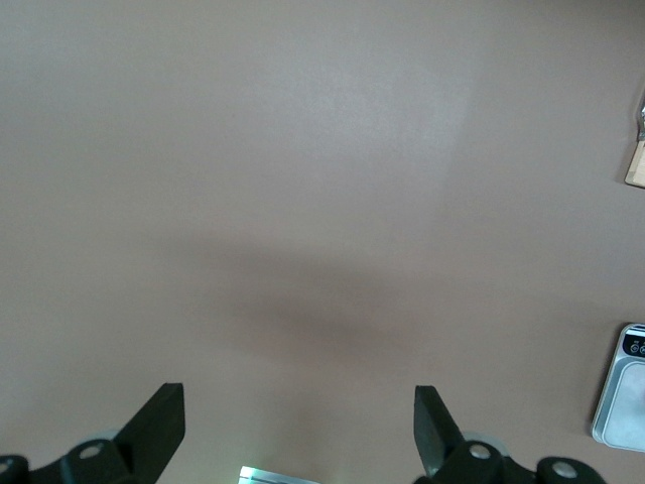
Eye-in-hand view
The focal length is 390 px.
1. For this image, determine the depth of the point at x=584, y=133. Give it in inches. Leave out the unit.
21.5
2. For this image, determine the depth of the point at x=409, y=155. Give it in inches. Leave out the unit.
21.9
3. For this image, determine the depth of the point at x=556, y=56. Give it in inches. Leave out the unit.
20.8
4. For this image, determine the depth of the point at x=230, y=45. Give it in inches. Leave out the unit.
21.0
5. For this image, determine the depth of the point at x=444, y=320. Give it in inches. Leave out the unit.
23.8
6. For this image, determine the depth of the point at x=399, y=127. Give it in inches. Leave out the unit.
21.7
